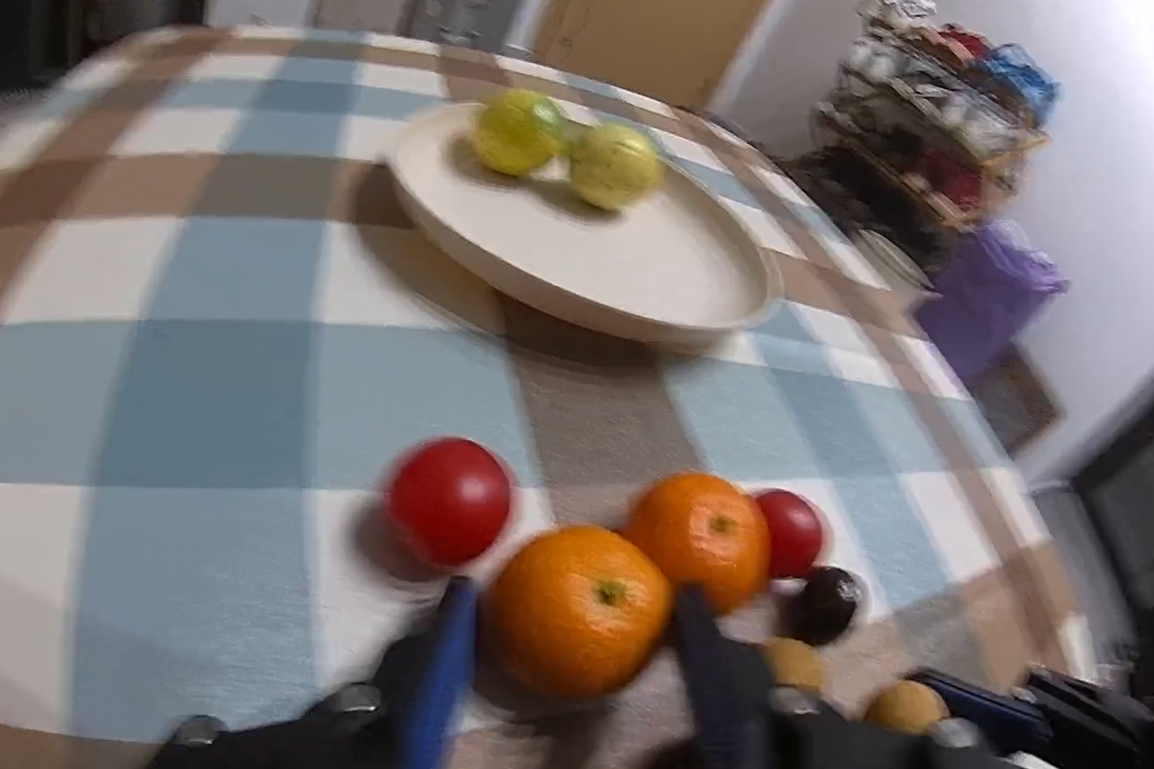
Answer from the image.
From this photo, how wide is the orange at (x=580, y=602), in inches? 1.4 inches or so.
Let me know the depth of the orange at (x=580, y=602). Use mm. 109 millimeters.
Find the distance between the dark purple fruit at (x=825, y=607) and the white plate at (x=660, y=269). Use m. approx 0.183 meters
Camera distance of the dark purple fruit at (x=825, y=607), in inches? Looks like 6.1 inches.
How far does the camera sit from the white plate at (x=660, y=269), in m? That's 0.269 meters.
